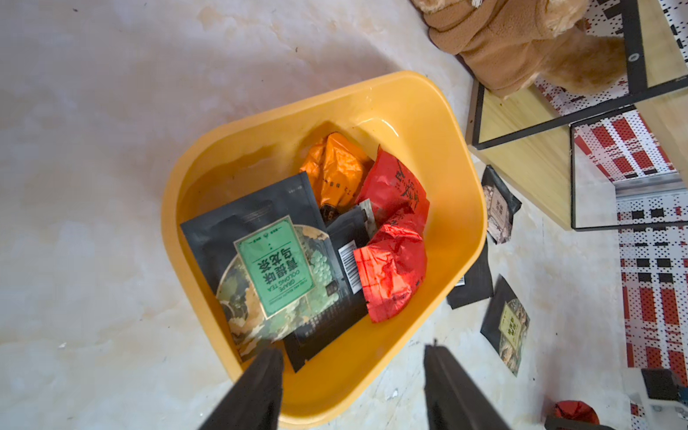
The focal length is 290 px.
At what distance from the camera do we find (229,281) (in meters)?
0.179

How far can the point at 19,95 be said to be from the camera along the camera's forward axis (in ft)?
0.532

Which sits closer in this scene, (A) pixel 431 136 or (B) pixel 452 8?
(A) pixel 431 136

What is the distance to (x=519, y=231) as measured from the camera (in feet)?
1.404

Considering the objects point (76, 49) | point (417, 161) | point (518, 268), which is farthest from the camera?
point (518, 268)

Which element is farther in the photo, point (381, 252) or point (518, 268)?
point (518, 268)

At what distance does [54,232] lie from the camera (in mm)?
166

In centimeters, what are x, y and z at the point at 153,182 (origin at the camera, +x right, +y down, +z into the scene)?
(-12.2, -2.0, 19.2)

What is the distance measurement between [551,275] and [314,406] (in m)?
0.455

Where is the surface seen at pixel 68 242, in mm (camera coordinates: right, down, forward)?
(-152, 14, 168)

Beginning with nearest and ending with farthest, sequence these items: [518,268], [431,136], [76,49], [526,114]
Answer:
[76,49]
[431,136]
[518,268]
[526,114]

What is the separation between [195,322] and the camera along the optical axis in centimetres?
19.8

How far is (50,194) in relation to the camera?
16.6cm

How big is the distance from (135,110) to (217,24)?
0.291 feet

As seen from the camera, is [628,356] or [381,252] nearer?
[381,252]

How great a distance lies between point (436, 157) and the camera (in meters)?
0.291

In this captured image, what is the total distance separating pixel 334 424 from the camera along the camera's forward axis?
0.798ft

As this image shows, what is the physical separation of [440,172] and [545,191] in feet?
0.934

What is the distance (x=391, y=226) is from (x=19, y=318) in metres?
0.219

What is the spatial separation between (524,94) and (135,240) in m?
0.544

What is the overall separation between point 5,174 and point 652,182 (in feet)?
3.397

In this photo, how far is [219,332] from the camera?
0.145 m

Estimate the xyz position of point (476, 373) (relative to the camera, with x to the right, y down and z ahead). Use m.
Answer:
(0.151, 0.167, 0.343)
